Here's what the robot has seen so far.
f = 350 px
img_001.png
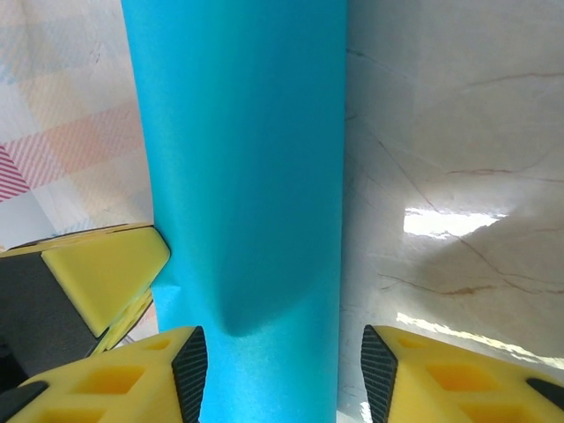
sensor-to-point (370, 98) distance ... 7.6 centimetres
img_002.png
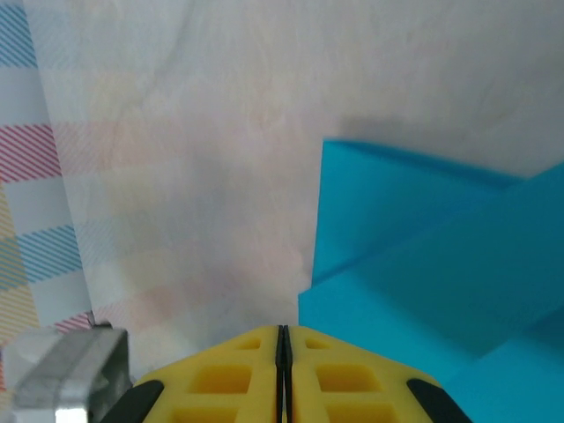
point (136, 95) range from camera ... 24.3 centimetres
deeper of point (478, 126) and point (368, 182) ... point (368, 182)
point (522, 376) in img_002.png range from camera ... 8.5 centimetres
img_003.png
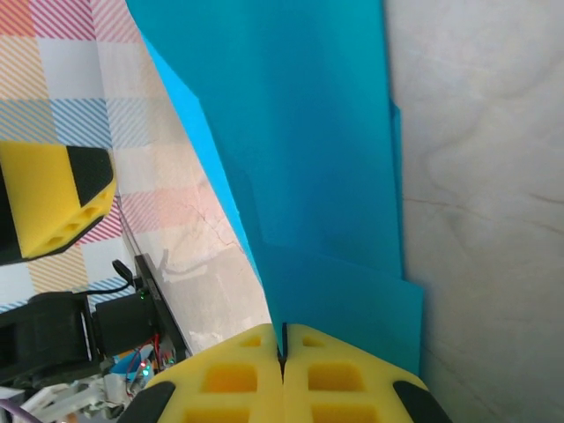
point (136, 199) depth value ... 42.7 centimetres
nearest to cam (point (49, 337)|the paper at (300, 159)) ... the paper at (300, 159)
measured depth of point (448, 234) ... 6.9 centimetres
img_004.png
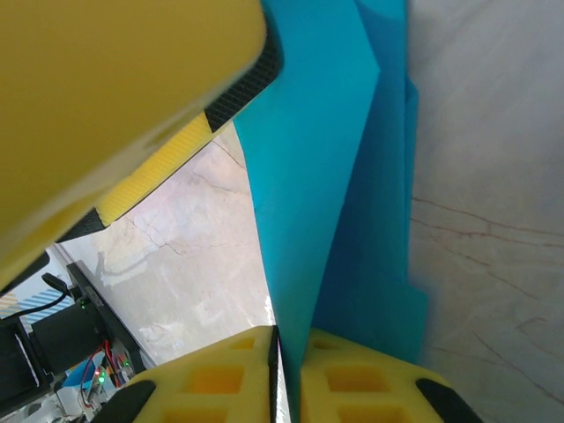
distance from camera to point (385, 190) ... 6.8 centimetres
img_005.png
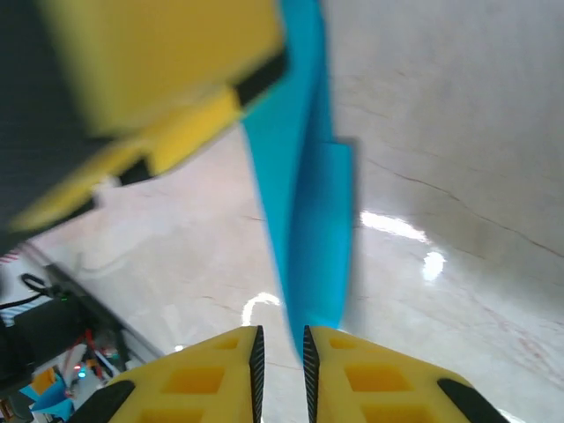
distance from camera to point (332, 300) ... 13.8 centimetres
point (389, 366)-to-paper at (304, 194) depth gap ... 6.4 centimetres
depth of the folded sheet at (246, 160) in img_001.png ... 9.2 centimetres
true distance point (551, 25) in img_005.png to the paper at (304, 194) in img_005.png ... 8.3 centimetres
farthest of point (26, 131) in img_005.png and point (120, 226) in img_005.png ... point (120, 226) in img_005.png
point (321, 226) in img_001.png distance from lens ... 9.5 centimetres
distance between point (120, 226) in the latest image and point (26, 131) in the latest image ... 23.7 centimetres
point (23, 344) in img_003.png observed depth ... 32.2 centimetres
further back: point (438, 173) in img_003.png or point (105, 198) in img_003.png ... point (105, 198) in img_003.png
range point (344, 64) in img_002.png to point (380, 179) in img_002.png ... 3.9 centimetres
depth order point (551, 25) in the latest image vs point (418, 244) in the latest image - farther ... point (418, 244) in the latest image
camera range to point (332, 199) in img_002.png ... 11.9 centimetres
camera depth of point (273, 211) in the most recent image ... 14.8 centimetres
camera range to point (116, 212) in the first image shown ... 26.4 centimetres
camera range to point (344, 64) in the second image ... 11.0 centimetres
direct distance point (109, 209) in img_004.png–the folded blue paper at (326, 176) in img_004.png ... 5.7 centimetres
